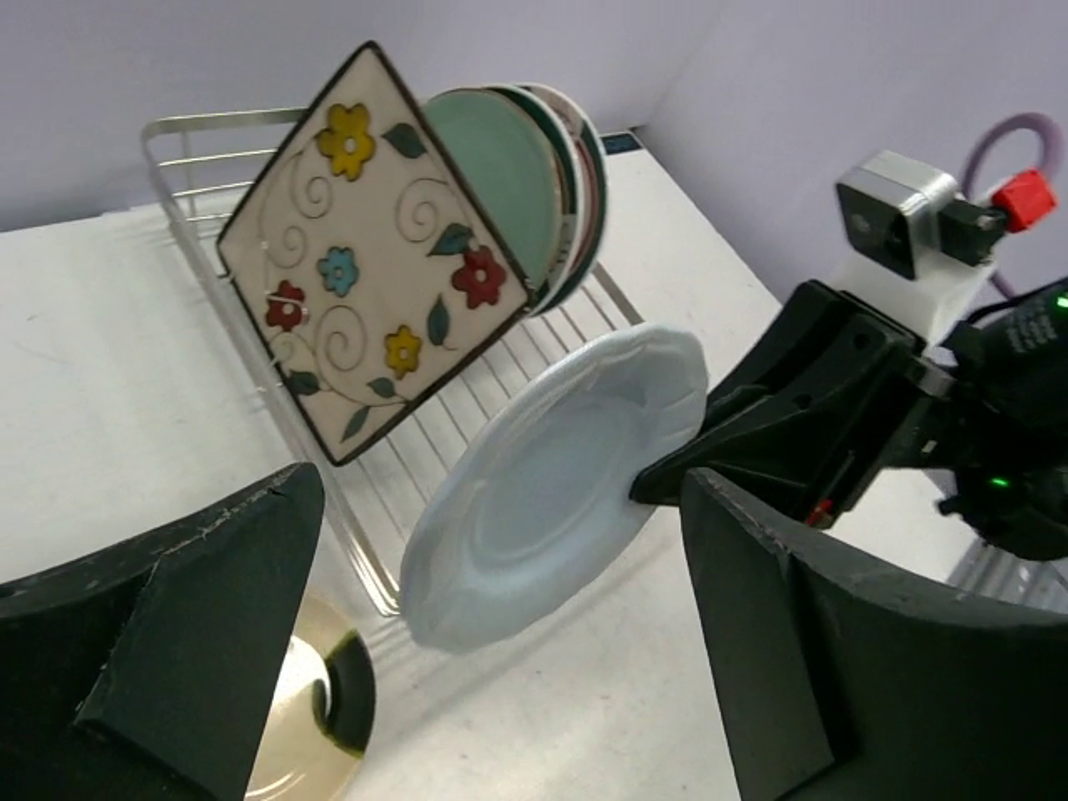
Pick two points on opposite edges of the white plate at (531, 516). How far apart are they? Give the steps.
Physical span ≈ 14.5 cm
Opposite edges: (410, 632), (698, 344)
Apparent span = √((698 - 410)² + (632 - 344)²) = 407 px
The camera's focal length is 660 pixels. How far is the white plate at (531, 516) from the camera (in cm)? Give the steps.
Distance from the camera = focal length × physical span / apparent span = 660 × 14.5 / 407 = 23.5 cm
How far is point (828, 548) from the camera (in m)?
0.094
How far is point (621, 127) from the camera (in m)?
0.941
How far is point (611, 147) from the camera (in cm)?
89.8
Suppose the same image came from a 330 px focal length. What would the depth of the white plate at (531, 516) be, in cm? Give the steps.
Distance from the camera = focal length × physical span / apparent span = 330 × 14.5 / 407 = 11.8 cm
